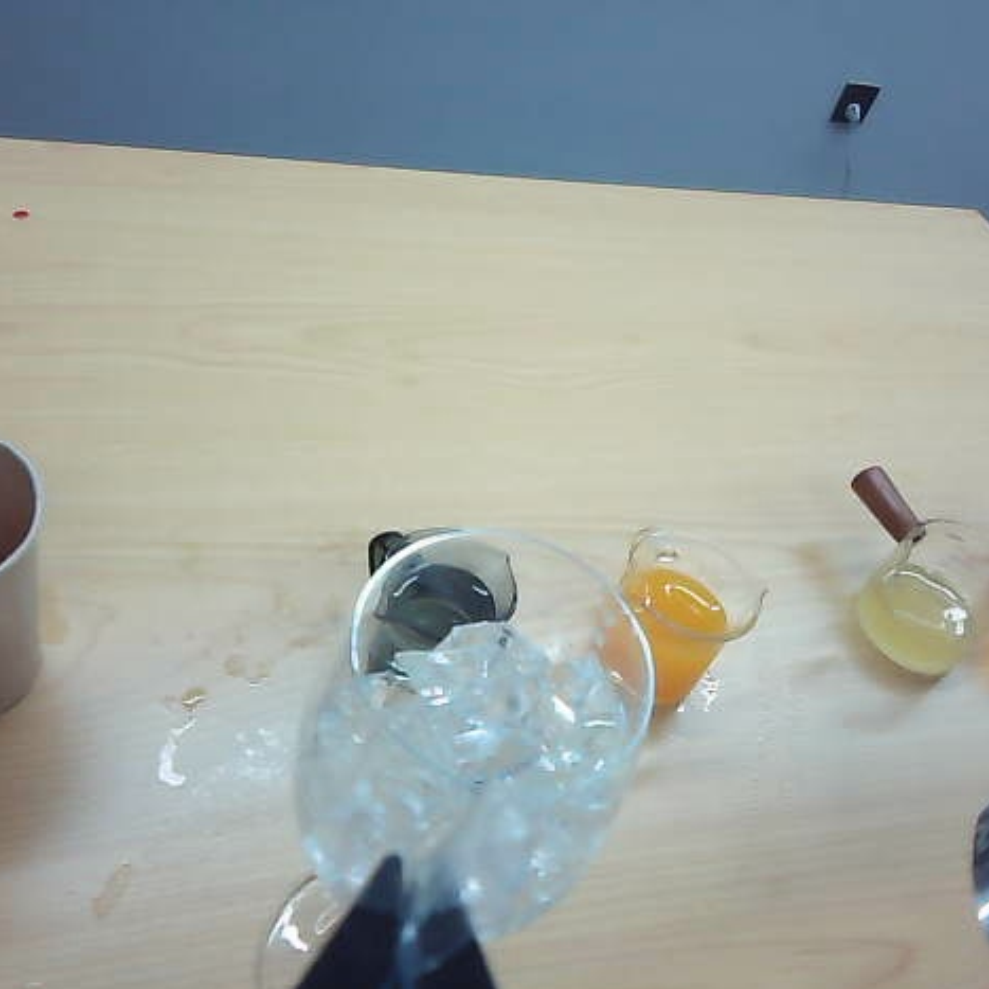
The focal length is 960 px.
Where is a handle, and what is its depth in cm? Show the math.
Location: (875, 488)
Edge pixels: (862, 472), (910, 532)
Size in pixels = √((910 − 862)² + (532 − 472)²) = 77 px
Real size ≈ 4.1 cm
Distance = focal length × real size ÷ size in pixels = 960 × 4.1 ÷ 77 = 51.1 cm
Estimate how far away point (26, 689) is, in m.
0.38
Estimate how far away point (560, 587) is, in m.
0.48
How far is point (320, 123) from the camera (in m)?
1.83
